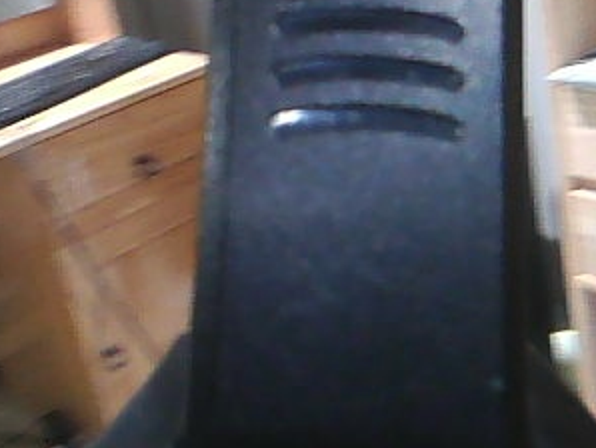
Operator: Guess how far the surface at (61, 59) is from the lens.
Robot: 164.3 centimetres
Operator: Guess how far the surface at (517, 343) is from the lens.
Robot: 9.3 centimetres
Operator: Guess how far the surface at (297, 239) is from the lens.
Robot: 9.6 centimetres
Operator: Guess how far the surface at (523, 159) is from the lens.
Robot: 9.9 centimetres
Operator: Guess how far the surface at (157, 251) is from the lens.
Robot: 187.4 centimetres
Operator: Guess how far the surface at (261, 235) is from the lens.
Robot: 9.7 centimetres
Operator: Compute the depth of the surface at (279, 305) in camera coordinates.
Robot: 9.5 centimetres
